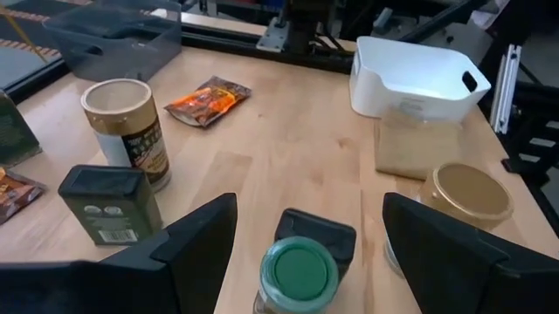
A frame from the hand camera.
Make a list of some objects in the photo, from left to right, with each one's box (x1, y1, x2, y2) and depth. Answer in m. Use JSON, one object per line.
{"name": "clear gray plastic bin", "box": [44, 0, 181, 81], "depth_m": 0.409}
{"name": "black box", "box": [59, 165, 162, 245], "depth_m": 0.222}
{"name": "orange snack packet", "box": [164, 76, 252, 127], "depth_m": 0.435}
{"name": "green-capped bottle", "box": [253, 236, 339, 314], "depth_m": 0.157}
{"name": "white plastic bin", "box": [349, 37, 491, 121], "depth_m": 0.537}
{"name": "brown paper bag", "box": [376, 108, 461, 180], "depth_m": 0.397}

